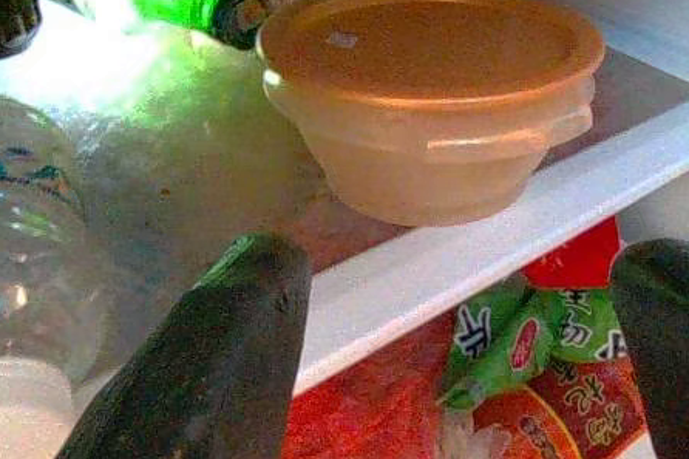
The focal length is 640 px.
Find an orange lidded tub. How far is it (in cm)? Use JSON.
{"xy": [433, 88], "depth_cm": 20.7}
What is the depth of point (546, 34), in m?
0.252
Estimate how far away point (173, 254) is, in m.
0.234
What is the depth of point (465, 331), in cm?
36.4
